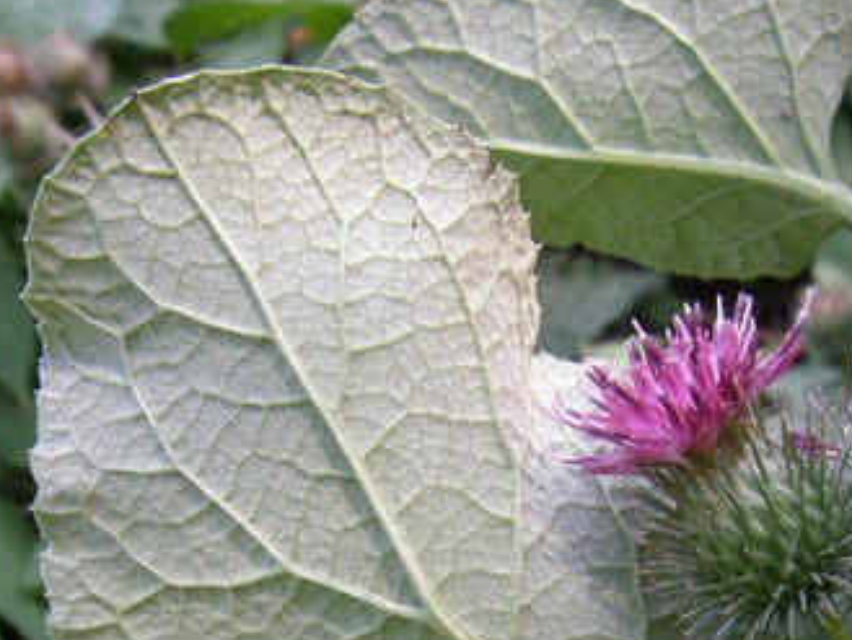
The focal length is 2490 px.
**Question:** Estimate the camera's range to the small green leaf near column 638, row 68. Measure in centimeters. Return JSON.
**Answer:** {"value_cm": 23.6}

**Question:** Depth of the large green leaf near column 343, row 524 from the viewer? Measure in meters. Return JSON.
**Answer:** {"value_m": 0.208}

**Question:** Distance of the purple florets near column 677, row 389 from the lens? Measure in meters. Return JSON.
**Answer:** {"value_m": 0.209}

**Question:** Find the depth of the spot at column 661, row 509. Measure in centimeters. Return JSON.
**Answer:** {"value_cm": 21.4}

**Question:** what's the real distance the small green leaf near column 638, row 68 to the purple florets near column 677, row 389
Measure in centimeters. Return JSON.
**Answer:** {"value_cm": 4.3}

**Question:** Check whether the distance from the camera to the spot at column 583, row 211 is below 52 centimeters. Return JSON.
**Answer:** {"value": true}

